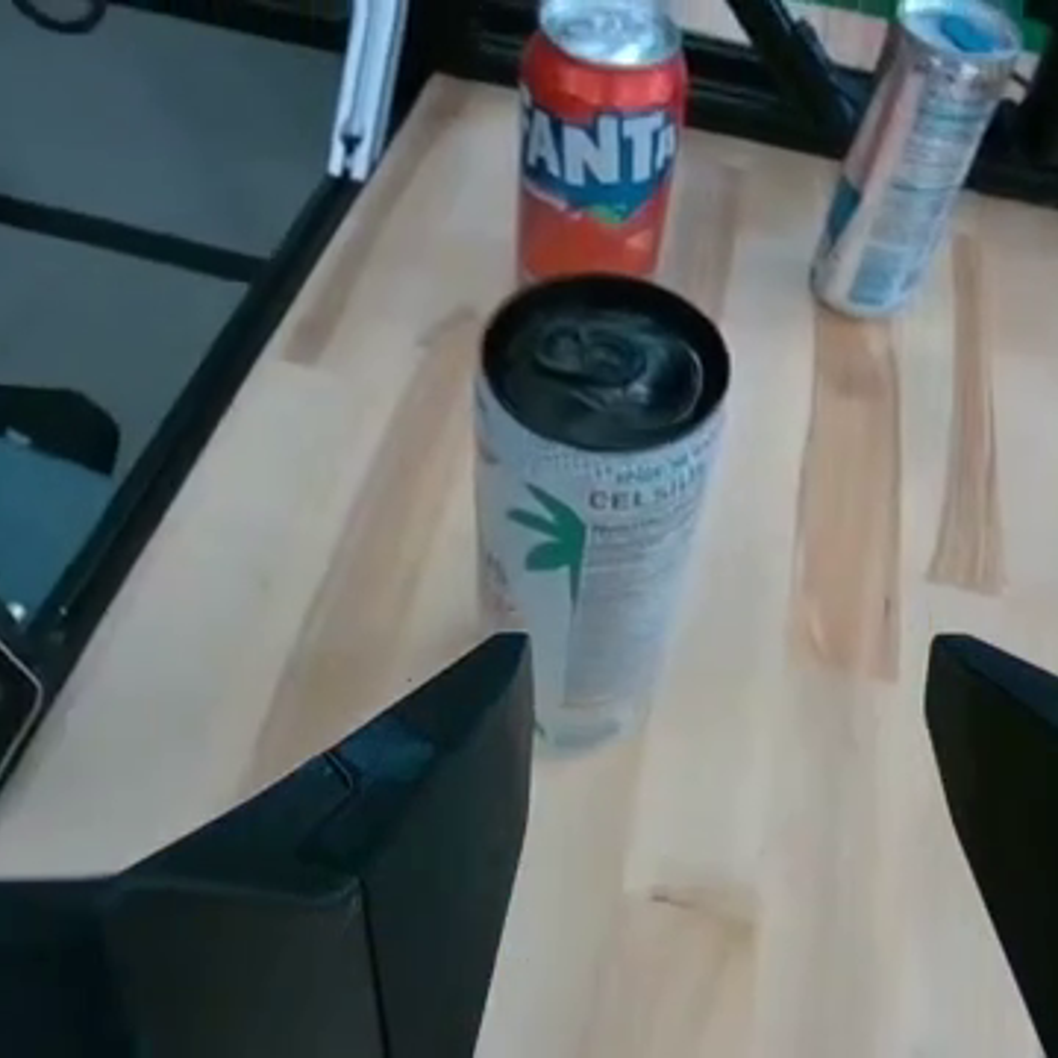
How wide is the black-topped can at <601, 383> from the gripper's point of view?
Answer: About 0.050 m
